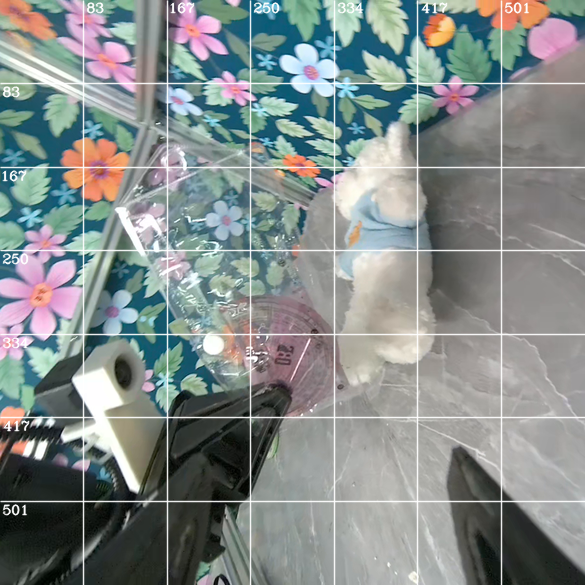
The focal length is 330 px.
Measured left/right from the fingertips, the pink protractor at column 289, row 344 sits 0.9 in to the left.
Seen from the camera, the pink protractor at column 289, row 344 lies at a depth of 8.6 in.
